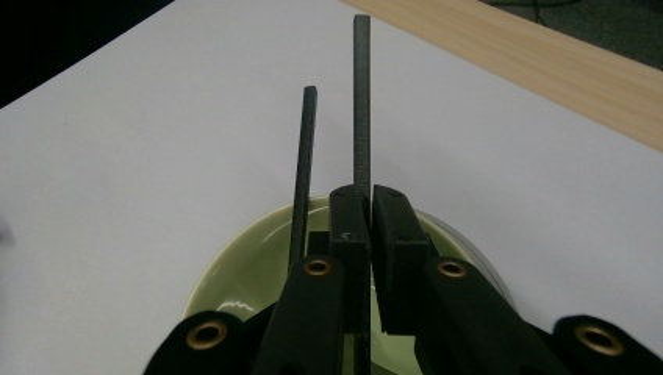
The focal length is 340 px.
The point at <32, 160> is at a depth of 11 in.
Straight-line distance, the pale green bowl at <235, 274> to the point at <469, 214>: 6 in.
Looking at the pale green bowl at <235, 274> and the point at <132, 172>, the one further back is the point at <132, 172>.
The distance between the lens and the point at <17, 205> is 10 in.
